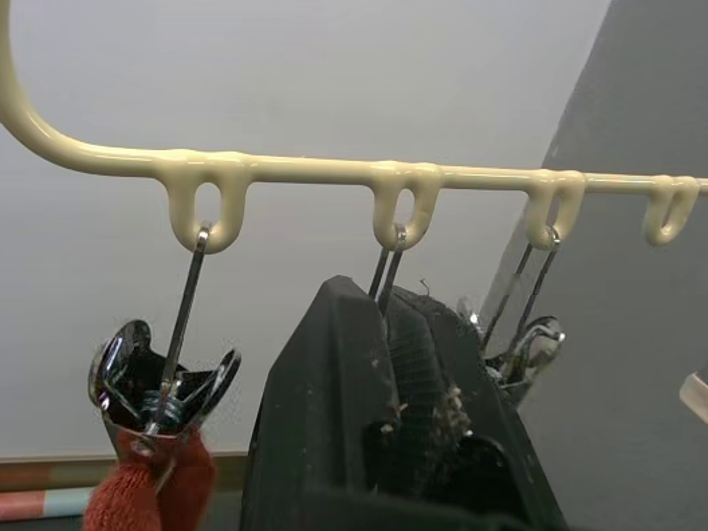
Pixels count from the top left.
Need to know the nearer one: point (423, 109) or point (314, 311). point (314, 311)
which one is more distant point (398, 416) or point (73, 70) point (73, 70)
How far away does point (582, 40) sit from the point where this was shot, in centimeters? 79
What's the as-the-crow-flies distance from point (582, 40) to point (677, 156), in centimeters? 22
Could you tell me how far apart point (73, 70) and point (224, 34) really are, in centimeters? 18
